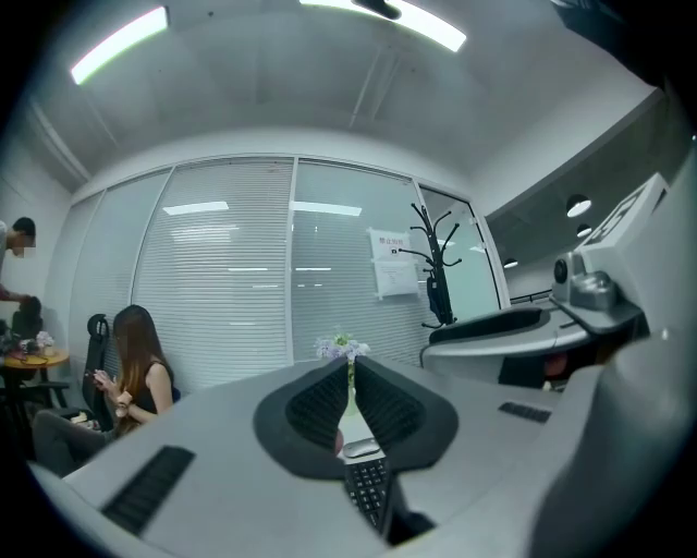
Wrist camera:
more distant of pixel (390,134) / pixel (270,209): Pixel (390,134)
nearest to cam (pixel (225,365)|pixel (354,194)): Pixel (225,365)
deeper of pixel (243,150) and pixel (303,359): Pixel (243,150)
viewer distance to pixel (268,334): 76.0 centimeters
